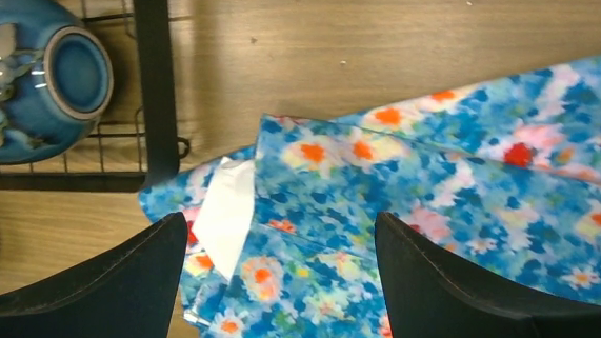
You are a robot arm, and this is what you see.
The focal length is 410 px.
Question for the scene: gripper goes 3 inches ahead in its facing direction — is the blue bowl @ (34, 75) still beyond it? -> yes
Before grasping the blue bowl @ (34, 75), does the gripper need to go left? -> yes
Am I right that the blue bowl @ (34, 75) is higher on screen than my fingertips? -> Yes.
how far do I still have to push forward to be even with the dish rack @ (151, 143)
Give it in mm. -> 114 millimetres from the fingertips.
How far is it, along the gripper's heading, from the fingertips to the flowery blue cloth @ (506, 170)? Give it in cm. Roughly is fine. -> 10 centimetres more.
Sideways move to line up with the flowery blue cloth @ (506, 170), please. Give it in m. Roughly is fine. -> Roughly 0.15 metres to the right.
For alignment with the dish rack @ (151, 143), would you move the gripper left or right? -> Left, I think.
